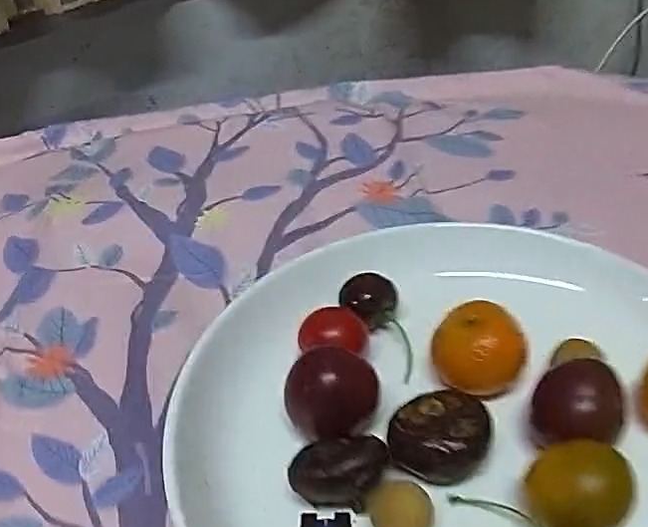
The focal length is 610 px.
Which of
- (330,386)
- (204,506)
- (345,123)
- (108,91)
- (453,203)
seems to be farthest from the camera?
(108,91)

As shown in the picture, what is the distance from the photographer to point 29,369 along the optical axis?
0.295 meters

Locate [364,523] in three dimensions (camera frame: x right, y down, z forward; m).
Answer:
(0.015, 0.096, 0.213)

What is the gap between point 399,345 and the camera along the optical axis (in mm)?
288

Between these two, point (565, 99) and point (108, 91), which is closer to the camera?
point (565, 99)

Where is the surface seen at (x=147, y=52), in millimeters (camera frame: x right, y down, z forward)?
(-271, -341, 902)

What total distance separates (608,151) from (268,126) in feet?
0.907

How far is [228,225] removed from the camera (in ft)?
1.243

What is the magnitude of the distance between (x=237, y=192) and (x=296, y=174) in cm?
4.3

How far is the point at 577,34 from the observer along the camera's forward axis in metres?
0.981

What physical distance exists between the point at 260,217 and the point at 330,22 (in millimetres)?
656

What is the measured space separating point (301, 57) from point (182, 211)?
63.5cm

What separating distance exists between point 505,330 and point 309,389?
8.8cm

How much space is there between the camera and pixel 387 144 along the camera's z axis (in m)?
0.455

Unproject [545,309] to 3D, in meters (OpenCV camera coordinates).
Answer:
(0.113, 0.020, 0.298)

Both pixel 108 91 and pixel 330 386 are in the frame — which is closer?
pixel 330 386

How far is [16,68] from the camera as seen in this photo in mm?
866

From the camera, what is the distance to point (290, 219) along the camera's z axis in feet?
1.238

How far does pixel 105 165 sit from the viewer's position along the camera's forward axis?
18.25 inches

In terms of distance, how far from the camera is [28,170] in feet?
1.576

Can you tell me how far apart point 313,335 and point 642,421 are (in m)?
0.154

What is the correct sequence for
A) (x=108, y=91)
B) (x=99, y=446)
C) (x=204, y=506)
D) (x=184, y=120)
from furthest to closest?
(x=108, y=91) > (x=184, y=120) > (x=99, y=446) > (x=204, y=506)

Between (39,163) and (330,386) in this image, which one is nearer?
(330,386)
